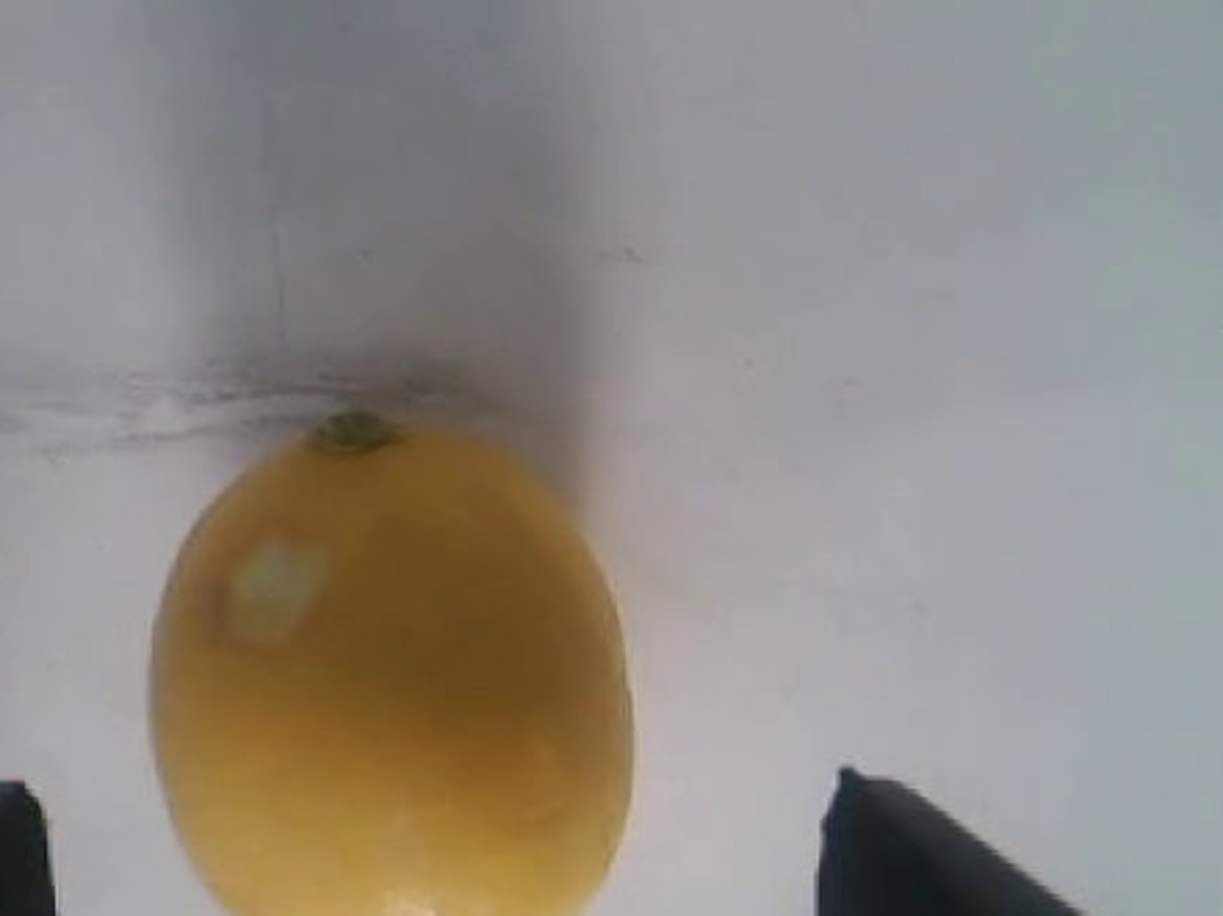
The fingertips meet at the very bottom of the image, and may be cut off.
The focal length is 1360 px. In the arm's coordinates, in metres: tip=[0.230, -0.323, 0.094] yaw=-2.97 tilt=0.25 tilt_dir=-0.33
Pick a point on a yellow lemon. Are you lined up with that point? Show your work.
Yellow lemon: at (391, 698)
Where the gripper would land: (464, 814)
Offset right in the image ≈ -0.007 m
Offset up in the image ≈ 0.011 m
Image right, in the arm's axes = (cos(yaw), sin(yaw)) = (cos(-2.97), sin(-2.97)) = (-0.985, -0.171)
Image up, in the arm's axes = (-sin(yaw), cos(yaw)) = (0.171, -0.985)
Move = offset right × image right + offset up × image up = -0.007 × (-0.985, -0.171) + 0.011 × (0.171, -0.985) = (0.009, -0.010) m
Target = tip + move = (0.230, -0.323) + (0.009, -0.010) = (0.239, -0.333) m
Length of the move = √(0.009² + (-0.010)²) = 0.013 m
Lined up (within 0.02 m)? 0.013 < 0.02, so yes
